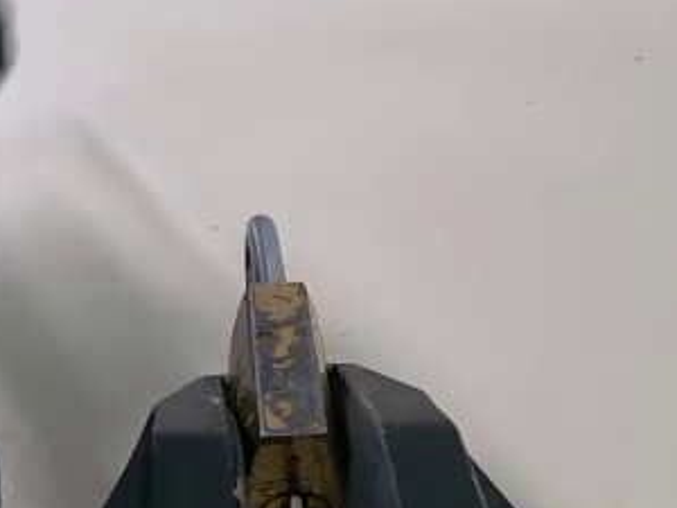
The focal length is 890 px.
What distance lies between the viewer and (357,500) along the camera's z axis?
78 millimetres

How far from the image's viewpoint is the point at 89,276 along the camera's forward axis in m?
0.279

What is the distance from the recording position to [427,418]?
0.267ft

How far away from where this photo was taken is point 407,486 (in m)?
0.072

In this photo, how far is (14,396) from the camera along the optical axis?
25.4 centimetres

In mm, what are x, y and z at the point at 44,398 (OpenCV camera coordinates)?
(-85, 42, 248)

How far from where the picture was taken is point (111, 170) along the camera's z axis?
0.315 metres

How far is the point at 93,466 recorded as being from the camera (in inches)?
8.81

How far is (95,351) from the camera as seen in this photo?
0.254 m

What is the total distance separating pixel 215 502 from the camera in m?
0.069
